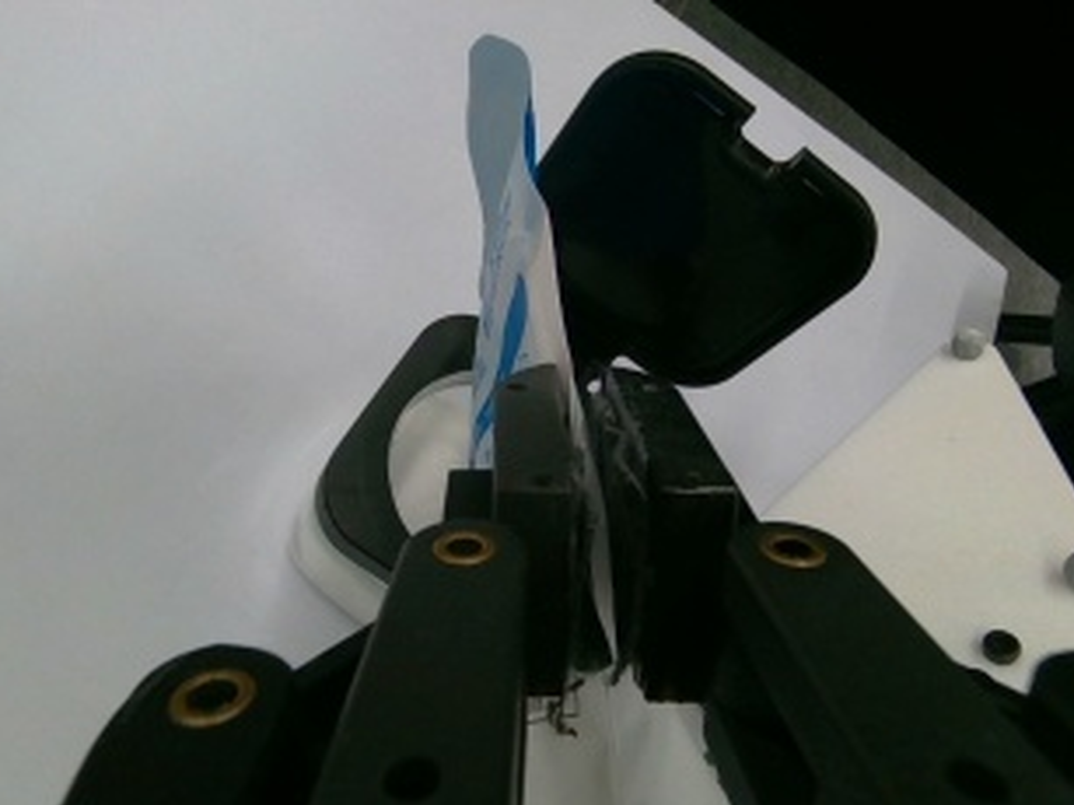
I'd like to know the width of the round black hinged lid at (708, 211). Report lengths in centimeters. 7.3 cm
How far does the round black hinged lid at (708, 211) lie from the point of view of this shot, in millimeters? 173 mm
